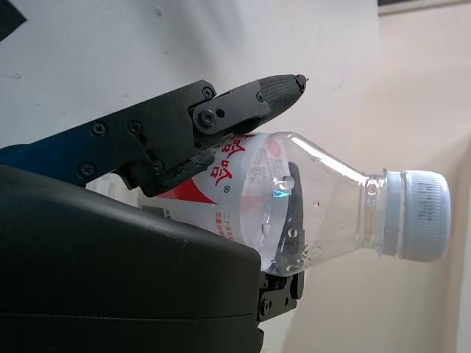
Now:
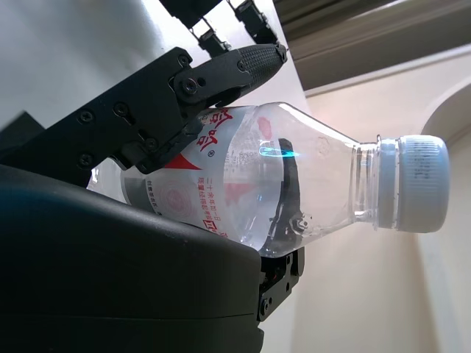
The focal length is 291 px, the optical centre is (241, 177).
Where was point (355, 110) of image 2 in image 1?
[444, 23]
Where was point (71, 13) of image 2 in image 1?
out of view
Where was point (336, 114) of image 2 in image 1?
[415, 26]
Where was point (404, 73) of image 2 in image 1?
out of view
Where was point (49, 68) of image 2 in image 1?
out of view
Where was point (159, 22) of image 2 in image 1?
out of view
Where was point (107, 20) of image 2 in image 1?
out of view
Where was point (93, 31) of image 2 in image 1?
out of view
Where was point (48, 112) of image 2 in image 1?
out of view
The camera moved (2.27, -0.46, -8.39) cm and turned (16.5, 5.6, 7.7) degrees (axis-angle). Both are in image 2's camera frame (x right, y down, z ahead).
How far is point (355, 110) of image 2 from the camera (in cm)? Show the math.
Match in image 1: (444, 23)
Lens distortion: small
Corrected for the turn = (444, 23) rotated by (-16.5, -5.6, -7.7) degrees = (373, 104)
Parallax in x = 373 − 355 = 18 px
Pixels from centre = 373 − 241 = 132 px
Depth = (focal length × move right − pixels from centre × move ahead) / parallax = (291 × 2.27 − 132 × (-8.39)) / 18 = (660.57 − (-1107.48)) / 18 = 1768.05 / 18 = 98.2 cm
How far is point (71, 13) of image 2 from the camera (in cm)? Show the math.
Match in image 1: out of view, so can't triangulate
Estimated depth ≈ 24.4 cm
